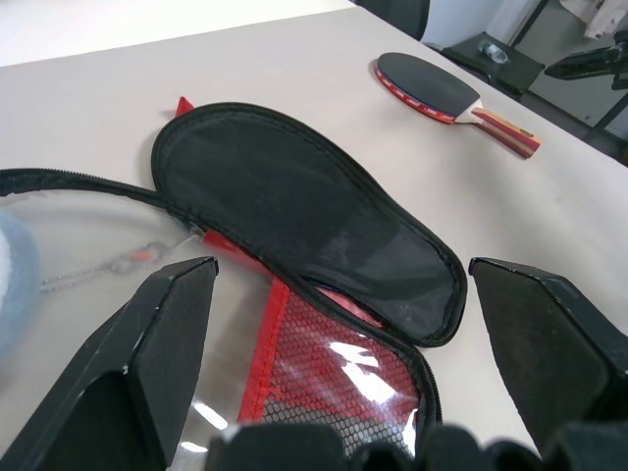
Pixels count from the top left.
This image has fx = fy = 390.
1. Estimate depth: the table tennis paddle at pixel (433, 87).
Around 52 cm.
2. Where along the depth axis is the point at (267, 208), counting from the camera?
Around 25 cm.
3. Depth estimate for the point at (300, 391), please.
Around 16 cm.
